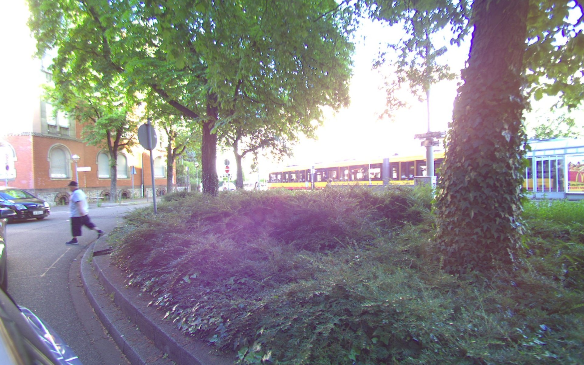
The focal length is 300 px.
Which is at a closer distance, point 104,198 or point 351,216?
point 351,216

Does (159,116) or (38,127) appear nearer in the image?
(159,116)

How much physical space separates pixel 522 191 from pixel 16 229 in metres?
14.9

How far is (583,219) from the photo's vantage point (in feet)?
16.0

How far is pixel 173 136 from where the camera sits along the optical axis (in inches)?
1179

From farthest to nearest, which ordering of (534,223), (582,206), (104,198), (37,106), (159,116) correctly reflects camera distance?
(104,198), (37,106), (159,116), (582,206), (534,223)

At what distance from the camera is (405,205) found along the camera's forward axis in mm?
6324

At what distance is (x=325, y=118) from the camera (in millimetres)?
10088

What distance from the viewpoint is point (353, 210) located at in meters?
5.23

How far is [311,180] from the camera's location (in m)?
34.9

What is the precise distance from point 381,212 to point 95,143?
77.5 feet

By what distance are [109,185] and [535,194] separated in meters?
32.3

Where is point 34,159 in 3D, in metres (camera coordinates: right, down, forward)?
(-18.35, -1.56, 22.00)

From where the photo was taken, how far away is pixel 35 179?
22054mm

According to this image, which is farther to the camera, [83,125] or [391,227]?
[83,125]

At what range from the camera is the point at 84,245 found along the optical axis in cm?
779

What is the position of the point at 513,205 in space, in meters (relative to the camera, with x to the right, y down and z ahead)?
(2.19, 0.22, 2.94)

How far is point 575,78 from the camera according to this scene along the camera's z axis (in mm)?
2995

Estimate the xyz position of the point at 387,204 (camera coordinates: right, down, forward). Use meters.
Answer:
(2.07, 0.46, 6.28)

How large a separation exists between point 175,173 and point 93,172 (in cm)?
972

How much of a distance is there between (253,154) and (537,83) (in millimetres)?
20855

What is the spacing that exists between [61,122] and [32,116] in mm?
4471

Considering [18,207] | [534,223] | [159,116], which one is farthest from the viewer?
[159,116]
